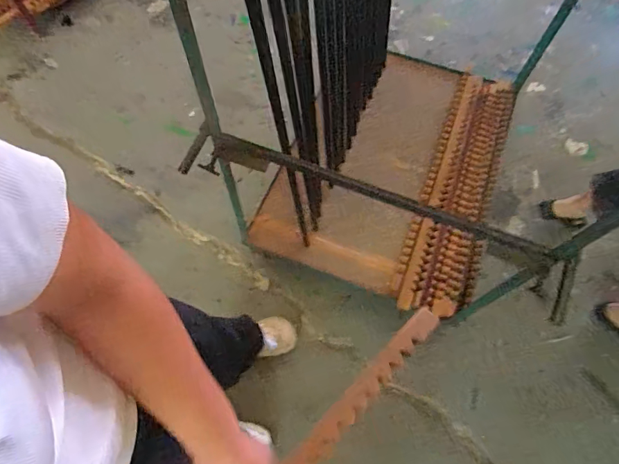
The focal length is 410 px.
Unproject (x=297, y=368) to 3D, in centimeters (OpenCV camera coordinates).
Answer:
(-3.5, 40.7, 122.1)

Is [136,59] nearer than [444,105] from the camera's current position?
No

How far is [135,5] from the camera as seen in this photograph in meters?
1.74

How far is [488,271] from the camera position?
4.221ft

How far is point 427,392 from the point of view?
1228 mm

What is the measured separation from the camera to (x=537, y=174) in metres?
1.47

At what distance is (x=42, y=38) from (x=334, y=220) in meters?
1.43

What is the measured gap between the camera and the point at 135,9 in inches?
68.43

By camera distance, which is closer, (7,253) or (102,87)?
(7,253)

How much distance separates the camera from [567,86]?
5.419 ft

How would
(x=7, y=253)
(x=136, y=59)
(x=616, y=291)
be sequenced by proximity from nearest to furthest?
(x=7, y=253) < (x=616, y=291) < (x=136, y=59)

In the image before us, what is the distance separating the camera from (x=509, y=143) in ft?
5.10

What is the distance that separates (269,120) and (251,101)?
185mm

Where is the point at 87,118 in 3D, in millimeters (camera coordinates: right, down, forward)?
(-842, -433, 1558)

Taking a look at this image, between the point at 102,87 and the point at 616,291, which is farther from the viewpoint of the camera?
the point at 102,87

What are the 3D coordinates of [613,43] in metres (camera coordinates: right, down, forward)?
(1.271, -0.786, 1.715)

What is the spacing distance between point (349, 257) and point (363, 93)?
0.55 metres

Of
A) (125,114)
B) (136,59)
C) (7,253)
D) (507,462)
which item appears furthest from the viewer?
(136,59)

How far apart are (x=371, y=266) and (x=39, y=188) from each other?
3.596ft

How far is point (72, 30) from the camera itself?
1.71 meters

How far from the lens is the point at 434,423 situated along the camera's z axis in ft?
3.86

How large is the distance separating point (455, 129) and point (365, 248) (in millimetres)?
531

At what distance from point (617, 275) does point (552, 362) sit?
37.0 cm
